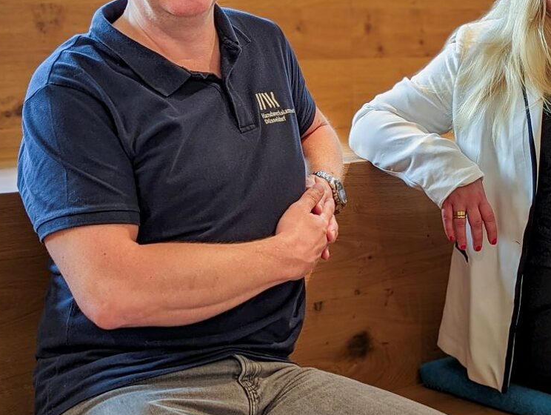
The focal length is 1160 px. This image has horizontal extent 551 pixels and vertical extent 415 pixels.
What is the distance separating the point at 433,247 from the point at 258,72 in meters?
0.69

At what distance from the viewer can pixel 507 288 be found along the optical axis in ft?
6.54

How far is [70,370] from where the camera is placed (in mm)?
1565

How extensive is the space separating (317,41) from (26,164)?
165cm

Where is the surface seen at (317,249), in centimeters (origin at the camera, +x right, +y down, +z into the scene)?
(6, 6, 162)

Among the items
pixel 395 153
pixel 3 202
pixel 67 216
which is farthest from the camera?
pixel 395 153

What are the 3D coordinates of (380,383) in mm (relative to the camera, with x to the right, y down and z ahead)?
(199, 333, 2189)

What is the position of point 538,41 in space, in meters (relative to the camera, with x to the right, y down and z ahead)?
(0.47, -0.30, 2.03)

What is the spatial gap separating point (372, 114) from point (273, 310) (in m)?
0.62

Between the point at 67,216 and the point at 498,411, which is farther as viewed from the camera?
the point at 498,411

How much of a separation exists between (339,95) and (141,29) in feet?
5.05

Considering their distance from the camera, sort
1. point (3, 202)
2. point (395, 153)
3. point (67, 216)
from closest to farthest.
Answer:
point (67, 216) → point (3, 202) → point (395, 153)

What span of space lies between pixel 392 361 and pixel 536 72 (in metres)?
0.62

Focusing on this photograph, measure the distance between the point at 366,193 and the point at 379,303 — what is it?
21cm

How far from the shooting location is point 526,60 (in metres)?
2.01

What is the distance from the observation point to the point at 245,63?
5.58ft

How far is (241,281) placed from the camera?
4.98 ft

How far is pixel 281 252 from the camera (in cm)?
157

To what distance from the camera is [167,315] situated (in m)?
1.48

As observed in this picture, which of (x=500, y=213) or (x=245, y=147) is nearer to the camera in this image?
(x=245, y=147)

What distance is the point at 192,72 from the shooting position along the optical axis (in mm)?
1613

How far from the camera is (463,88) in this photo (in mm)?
2097

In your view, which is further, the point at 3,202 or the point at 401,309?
the point at 401,309
